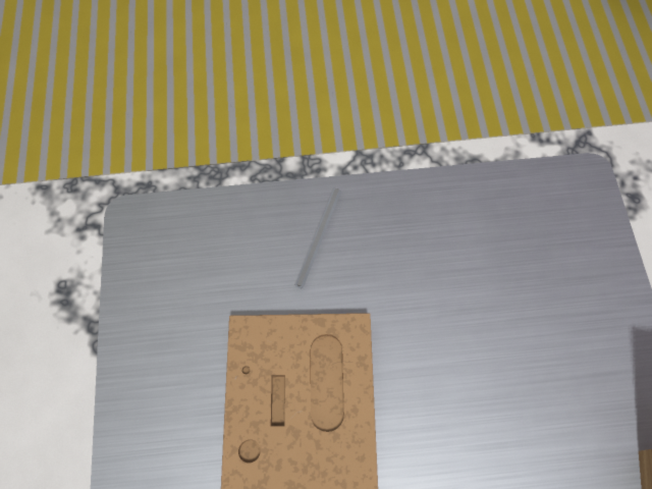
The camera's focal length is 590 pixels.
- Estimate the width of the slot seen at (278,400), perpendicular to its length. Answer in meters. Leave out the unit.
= 0.008
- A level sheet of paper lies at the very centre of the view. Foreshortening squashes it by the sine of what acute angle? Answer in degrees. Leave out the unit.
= 67
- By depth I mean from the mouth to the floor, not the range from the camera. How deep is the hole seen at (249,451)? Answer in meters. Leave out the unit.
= 0.005
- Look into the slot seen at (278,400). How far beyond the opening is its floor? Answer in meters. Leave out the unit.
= 0.007
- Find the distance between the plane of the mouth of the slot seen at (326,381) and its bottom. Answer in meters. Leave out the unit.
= 0.004
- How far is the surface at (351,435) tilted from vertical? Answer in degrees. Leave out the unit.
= 90
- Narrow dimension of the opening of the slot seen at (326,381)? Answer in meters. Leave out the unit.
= 0.019
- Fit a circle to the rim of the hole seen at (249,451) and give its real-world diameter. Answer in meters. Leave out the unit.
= 0.012
